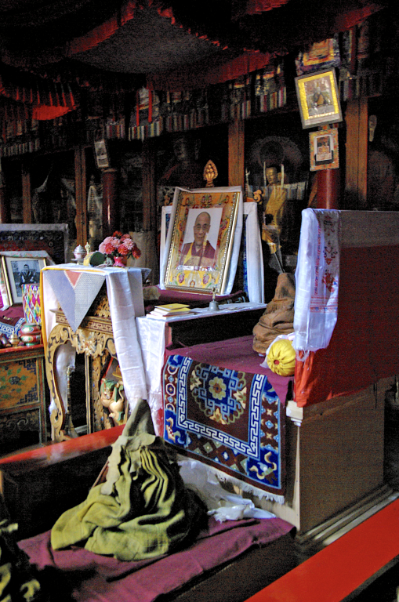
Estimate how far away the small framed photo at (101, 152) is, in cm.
659.0
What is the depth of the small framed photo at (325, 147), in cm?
435.2
